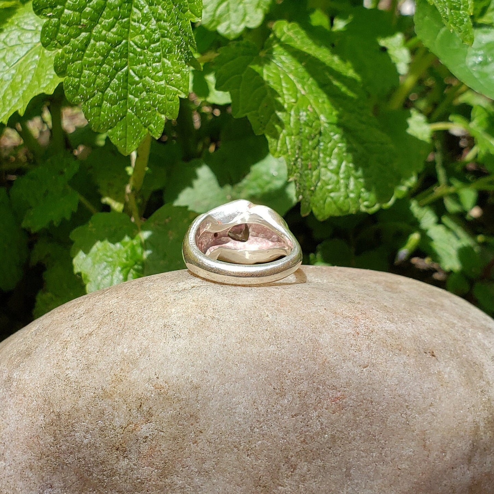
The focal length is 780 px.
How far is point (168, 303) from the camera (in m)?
0.13
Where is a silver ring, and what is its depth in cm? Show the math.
Position in the image: (241, 245)
Opposite edges: (184, 241), (301, 250)
Span in pixels = sqrt((301 - 184)^2 + (250 - 241)^2) = 117 px
Actual span: about 2.3 cm
Distance = focal length * actual span / span in pixels = 780 * 2.3 / 117 = 15.3 cm
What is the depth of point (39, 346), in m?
0.13
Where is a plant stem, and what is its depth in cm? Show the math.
Position in the image: (137, 178)
Opposite edges: (139, 230), (148, 134)
Span in pixels = sqrt((148 - 139)^2 + (230 - 134)^2) = 96 px
Actual span: about 2.1 cm
Distance = focal length * actual span / span in pixels = 780 * 2.1 / 96 = 17.1 cm
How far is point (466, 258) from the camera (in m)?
0.19
